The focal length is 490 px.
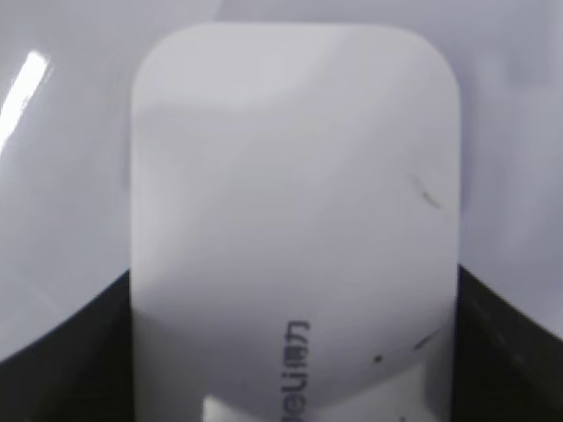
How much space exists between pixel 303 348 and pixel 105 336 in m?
0.03

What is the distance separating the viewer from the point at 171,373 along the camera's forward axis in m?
0.10

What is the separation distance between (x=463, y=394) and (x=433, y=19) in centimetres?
8.6

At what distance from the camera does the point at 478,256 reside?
13.1 centimetres

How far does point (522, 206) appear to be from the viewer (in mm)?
128

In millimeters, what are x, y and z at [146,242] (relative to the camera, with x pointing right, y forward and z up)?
(-24, 91, -6)

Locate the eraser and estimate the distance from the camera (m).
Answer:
[294,220], 0.090 m

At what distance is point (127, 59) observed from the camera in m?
0.12

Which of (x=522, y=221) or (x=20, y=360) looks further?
(x=522, y=221)

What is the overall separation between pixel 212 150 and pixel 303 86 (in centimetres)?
2.0

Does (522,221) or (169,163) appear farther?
(522,221)

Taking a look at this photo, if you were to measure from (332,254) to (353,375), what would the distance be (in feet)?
0.08

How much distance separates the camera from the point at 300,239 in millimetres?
90

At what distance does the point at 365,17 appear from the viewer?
0.12 meters

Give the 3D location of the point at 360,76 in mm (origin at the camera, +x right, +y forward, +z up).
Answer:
(14, 87, 24)

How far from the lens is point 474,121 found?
125mm

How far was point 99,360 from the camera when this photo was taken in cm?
8.1
